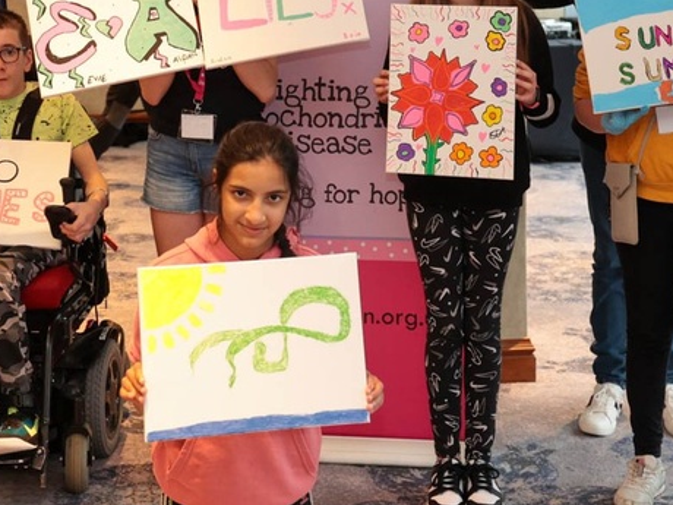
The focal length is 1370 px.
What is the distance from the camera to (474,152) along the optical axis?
300 cm

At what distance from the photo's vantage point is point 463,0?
3.07 m

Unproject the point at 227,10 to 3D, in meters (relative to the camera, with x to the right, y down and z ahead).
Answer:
(-0.25, -0.55, 3.08)

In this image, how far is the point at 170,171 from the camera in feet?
10.7

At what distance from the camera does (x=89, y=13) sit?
3079 millimetres

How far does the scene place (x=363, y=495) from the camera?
3349mm

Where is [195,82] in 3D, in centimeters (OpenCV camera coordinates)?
(-33, -40, 323)

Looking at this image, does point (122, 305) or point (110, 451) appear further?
point (122, 305)

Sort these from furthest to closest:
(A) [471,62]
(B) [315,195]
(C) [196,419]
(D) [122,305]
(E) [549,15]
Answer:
(E) [549,15] → (D) [122,305] → (B) [315,195] → (A) [471,62] → (C) [196,419]

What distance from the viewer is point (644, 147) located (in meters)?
2.98

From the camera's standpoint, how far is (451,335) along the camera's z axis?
10.3ft

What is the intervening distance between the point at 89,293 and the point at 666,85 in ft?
4.98

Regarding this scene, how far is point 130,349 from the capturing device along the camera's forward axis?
7.86 ft

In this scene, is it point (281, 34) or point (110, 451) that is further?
point (110, 451)

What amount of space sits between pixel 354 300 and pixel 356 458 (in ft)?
4.42

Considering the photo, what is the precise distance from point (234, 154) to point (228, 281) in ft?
0.82

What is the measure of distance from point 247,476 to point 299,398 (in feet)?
0.68

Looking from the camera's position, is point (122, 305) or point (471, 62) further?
point (122, 305)

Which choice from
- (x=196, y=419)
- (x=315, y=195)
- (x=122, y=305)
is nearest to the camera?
(x=196, y=419)

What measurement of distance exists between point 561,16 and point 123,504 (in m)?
7.41

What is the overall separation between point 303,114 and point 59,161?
63 cm

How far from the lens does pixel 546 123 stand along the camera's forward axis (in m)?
3.02

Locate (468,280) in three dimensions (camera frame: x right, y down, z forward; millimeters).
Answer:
(304, 64, 3128)
